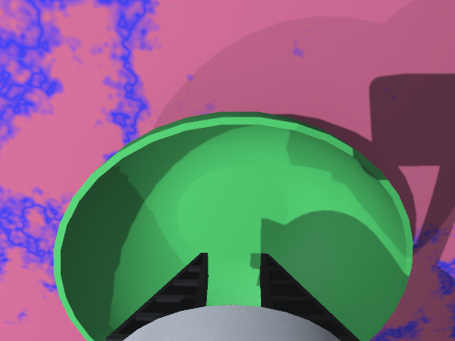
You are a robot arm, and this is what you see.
Prompt: The surface at <202, 221> right of the gripper?
Response: no

Prompt: How close are the fingertips to the bowl seen at <234, 221>, distance-wise? (Unit: mm)
Response: 67 mm

Prompt: How far to the left or right of where the gripper is pointing is the surface at <224, 254>? (Unit: mm)
Response: 7 mm left

Prompt: how far from the surface at <243, 209> are the gripper tips right now
(Unit: mm)
Response: 64 mm

